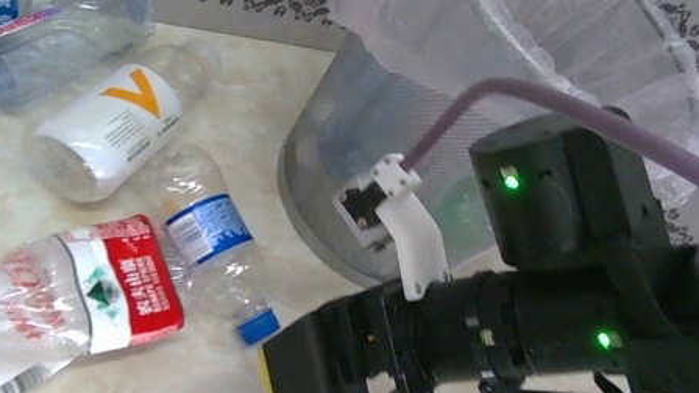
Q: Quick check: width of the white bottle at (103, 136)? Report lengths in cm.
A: Somewhere near 6.2 cm.
